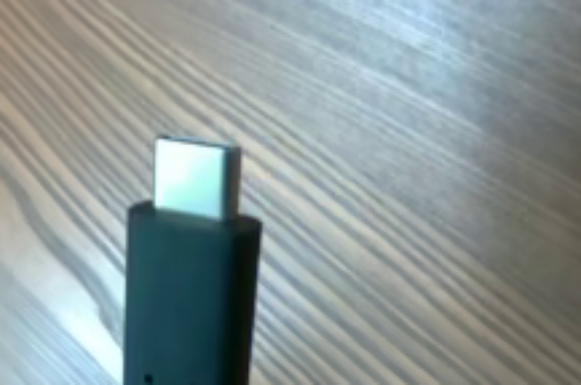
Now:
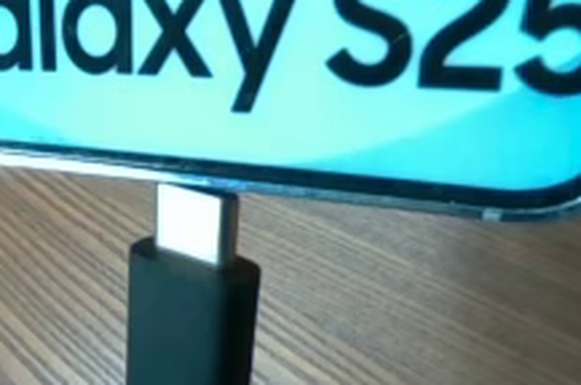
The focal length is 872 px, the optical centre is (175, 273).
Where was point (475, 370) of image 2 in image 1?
[531, 239]
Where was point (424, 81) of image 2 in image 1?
moved
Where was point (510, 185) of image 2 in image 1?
moved
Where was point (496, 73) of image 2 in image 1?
moved
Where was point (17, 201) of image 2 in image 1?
[73, 39]
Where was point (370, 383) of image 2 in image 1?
[421, 245]
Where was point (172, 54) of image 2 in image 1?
moved
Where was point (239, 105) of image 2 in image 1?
moved
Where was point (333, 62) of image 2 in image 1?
out of view
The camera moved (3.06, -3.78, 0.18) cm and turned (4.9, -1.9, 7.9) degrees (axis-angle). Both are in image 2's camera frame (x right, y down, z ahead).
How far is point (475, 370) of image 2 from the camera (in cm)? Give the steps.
Same point in image 1: (531, 239)
Lens distortion: small
With the camera's turn undone = (531, 239) rotated by (-4.9, 1.9, -7.9) degrees = (561, 262)
Disparity in y = 262 − 370 = -108 px
Pixels from centre = 262 − 273 = -11 px
Depth = (focal length × move down − pixels from centre × move ahead) / disparity = (872 × (-3.78) − (-11) × 0.18) / (-108) = (-3296.16 − (-1.98)) / (-108) = -3294.18 / (-108) = 30.5 cm
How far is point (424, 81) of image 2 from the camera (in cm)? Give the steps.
Same point in image 1: it moved, so can't triangulate
Estimated depth ≈ 6.0 cm
